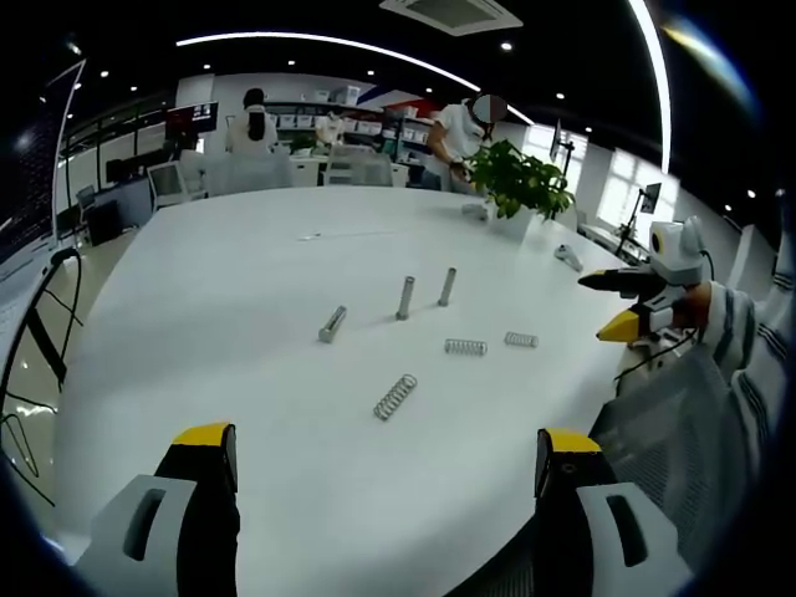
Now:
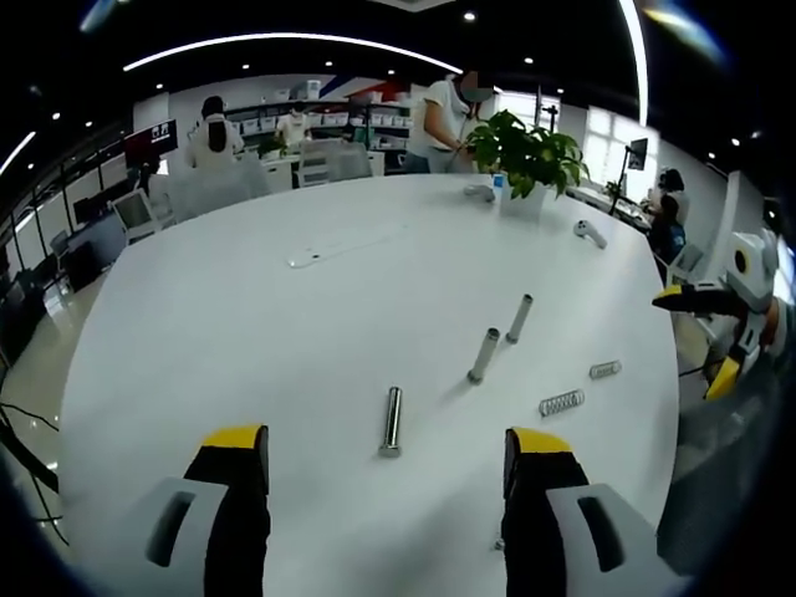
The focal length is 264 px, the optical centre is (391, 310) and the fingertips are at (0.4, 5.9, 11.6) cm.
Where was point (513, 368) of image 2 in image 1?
[435, 319]
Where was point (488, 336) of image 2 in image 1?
[407, 281]
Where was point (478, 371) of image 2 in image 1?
[403, 310]
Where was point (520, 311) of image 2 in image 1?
[447, 281]
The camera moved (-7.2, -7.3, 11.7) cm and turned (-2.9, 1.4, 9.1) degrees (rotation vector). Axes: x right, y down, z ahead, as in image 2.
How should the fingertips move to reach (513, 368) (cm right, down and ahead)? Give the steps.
Match in image 1: (435, 319)
Lens distortion: too large to triangulate
Depth by eye: about 24.2 cm
Right of the camera: about 12.3 cm
Down from the camera: about 5.9 cm
Offset = (right, down, depth) - fingertips = (12.3, 5.9, 24.2) - (0.4, 5.9, 11.6) = (11.9, 0.0, 12.6) cm
Between the fingers? no
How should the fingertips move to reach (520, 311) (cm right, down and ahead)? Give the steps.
Match in image 1: (447, 281)
Lens distortion: too large to triangulate
Depth by eye: about 25.0 cm
Right of the camera: about 13.4 cm
Down from the camera: about 0.1 cm
Offset = (right, down, depth) - fingertips = (13.4, 0.1, 25.0) - (0.4, 5.9, 11.6) = (13.0, -5.8, 13.4) cm
Between the fingers? no
